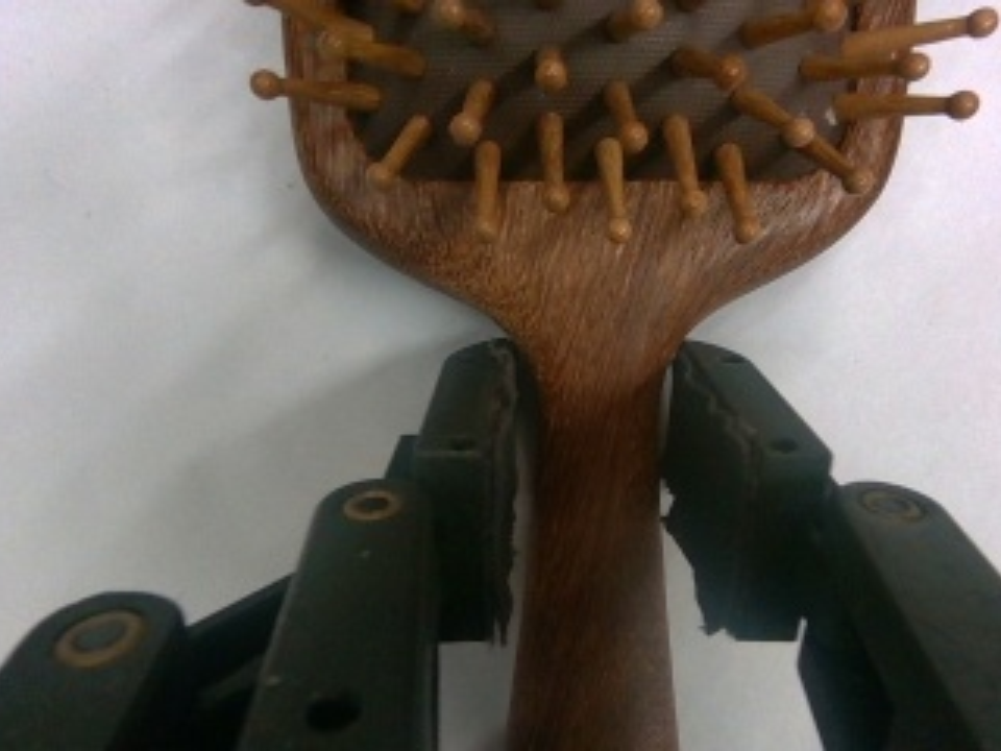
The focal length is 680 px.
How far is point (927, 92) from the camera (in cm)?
10.5
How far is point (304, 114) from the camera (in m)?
0.08
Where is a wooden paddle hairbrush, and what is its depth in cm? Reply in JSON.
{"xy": [595, 161], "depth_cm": 7.9}
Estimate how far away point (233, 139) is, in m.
0.10
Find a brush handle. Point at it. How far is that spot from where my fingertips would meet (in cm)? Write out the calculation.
Where the fingertips would meet: at (586, 421), depth ≈ 11.4 cm
Brush handle: at (589, 702), depth ≈ 8.6 cm
Forward = object depth - fingertip depth = 8.6 - 11.4 = -2.8 cm
Right of the fingertips ≈ -0.2 cm
Down from the fingertips ≈ 3.4 cm
Total distance = sqrt(forward^2 + right^2 + down^2) = sqrt((-2.8)^2 + (-0.2)^2 + 3.4^2) = 4.4 cm
